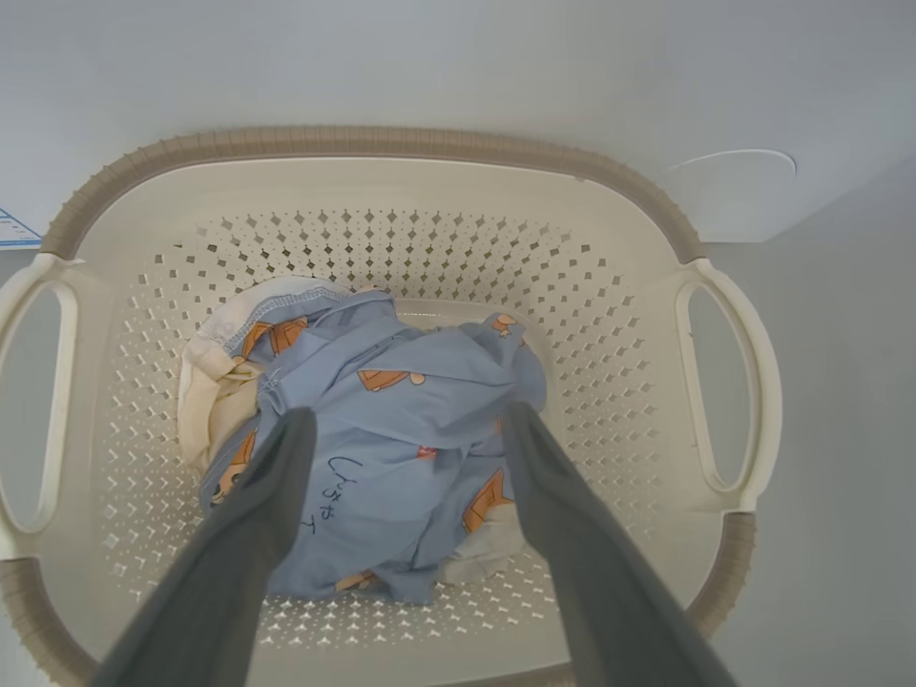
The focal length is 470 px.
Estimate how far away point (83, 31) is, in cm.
15.0
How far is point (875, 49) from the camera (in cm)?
17.8
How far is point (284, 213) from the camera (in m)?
0.24
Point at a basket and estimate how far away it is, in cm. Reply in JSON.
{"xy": [484, 222], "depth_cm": 25.8}
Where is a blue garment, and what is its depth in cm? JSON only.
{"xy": [407, 387], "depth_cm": 23.7}
